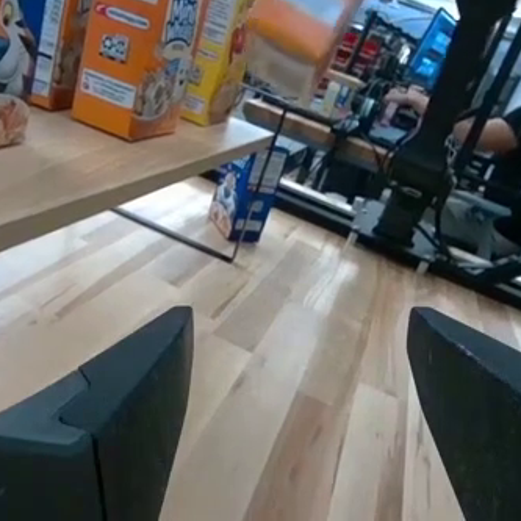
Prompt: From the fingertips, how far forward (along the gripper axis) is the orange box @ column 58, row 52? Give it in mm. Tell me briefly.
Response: Looks like 225 mm.

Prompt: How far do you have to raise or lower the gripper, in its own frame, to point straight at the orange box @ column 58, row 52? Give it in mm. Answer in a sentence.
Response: In gripper coordinates, the vertical correction needed to align with the orange box @ column 58, row 52 is 60 mm up.

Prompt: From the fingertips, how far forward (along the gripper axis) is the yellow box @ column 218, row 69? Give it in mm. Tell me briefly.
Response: Looks like 327 mm.

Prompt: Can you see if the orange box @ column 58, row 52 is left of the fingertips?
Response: yes

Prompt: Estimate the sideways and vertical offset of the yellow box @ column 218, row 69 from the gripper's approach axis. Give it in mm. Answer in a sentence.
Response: It's 45 mm to the left and 48 mm up.

